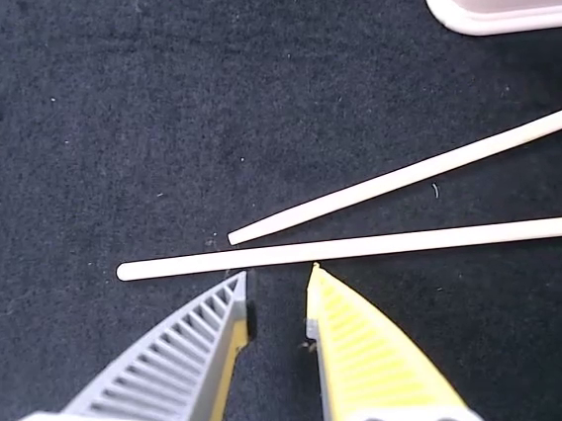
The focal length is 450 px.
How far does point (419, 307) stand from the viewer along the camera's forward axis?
0.462 ft

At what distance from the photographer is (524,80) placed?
0.154m

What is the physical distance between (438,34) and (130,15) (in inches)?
4.59

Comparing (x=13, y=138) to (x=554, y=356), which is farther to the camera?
(x=13, y=138)

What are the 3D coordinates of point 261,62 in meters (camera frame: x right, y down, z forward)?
(-0.007, -0.054, 0.166)

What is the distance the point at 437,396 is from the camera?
0.272ft

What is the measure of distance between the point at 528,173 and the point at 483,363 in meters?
0.062

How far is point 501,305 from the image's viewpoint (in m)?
0.139

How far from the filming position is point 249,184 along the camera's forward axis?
0.511 ft

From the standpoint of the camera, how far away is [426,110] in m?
0.155

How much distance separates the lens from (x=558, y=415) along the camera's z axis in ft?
0.428

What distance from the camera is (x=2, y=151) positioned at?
168 millimetres

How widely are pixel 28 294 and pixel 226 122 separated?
0.299 feet

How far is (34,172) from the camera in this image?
0.541 feet

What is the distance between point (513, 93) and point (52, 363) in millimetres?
178

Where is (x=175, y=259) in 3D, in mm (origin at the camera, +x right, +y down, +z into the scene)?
(-36, 17, 152)

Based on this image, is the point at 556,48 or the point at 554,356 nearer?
the point at 554,356

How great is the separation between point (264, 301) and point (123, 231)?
5.6 centimetres

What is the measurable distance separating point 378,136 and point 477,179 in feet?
0.114

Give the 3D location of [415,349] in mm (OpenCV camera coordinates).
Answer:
(29, 30, 96)

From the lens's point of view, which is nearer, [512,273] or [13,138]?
[512,273]
